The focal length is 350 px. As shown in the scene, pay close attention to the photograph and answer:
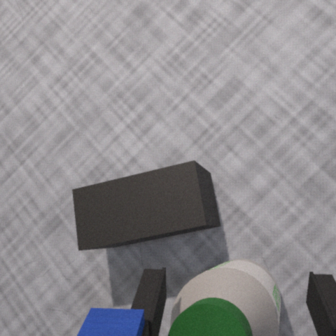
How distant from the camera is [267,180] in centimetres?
22.4

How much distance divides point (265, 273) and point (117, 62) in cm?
18.9

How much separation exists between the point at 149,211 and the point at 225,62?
0.122 meters

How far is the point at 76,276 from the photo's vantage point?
10.07 inches

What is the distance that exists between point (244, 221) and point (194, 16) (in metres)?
0.157

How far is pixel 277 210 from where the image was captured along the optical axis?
21.8 cm

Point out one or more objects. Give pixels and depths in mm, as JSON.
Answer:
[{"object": "bottle", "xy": [228, 302], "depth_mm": 133}, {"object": "block", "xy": [145, 207], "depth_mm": 201}]

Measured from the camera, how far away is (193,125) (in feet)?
0.812

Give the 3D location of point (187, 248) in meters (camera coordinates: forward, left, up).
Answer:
(0.233, -0.014, -0.054)

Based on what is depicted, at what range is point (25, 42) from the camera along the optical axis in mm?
309

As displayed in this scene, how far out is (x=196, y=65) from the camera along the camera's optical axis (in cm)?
25.5

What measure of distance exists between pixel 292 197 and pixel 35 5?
26.6 centimetres

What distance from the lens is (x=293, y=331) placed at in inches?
8.01

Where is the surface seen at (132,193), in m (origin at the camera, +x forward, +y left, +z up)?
(0.205, 0.020, -0.015)

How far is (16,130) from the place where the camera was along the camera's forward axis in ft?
0.970
